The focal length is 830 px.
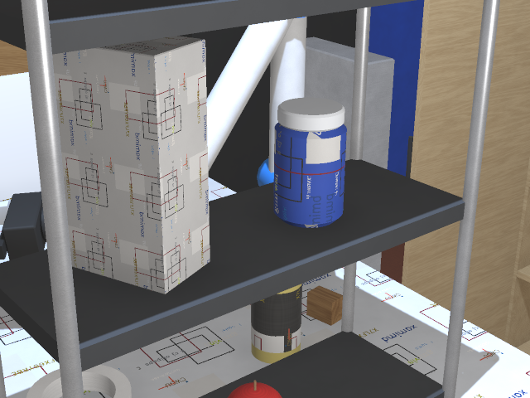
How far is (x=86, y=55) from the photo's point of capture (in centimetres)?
58.9

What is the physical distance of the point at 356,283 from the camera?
1.143 meters

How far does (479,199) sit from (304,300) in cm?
79.7

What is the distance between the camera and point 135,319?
59.7cm

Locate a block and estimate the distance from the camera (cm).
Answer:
(325, 305), 103.8 cm

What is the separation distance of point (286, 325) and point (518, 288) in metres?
1.189

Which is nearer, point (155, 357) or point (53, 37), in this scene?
point (53, 37)

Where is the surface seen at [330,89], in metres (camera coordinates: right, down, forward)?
(0.163, -0.272, 2.074)

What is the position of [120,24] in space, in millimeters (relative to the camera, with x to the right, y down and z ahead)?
(-88, -106, 506)

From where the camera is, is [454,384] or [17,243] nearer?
[454,384]

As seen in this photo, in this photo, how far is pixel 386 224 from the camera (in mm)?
753

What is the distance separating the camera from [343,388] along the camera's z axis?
0.890 meters

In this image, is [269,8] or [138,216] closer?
[269,8]

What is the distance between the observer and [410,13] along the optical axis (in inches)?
110.84

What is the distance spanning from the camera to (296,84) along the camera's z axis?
3.481 feet

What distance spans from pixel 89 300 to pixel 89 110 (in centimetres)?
14.1

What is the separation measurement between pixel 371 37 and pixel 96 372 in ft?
7.271

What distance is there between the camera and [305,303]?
1091 millimetres
